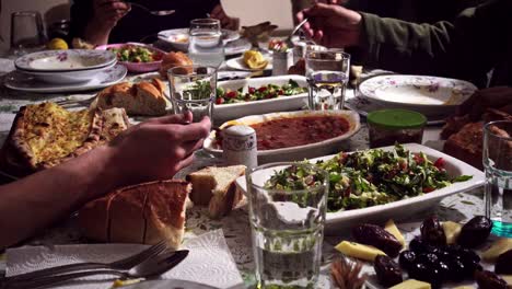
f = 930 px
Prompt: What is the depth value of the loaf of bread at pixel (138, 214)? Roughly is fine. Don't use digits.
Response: four feet

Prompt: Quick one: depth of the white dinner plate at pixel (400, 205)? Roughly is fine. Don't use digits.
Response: four feet

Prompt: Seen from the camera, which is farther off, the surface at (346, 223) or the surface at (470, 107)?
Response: the surface at (470, 107)

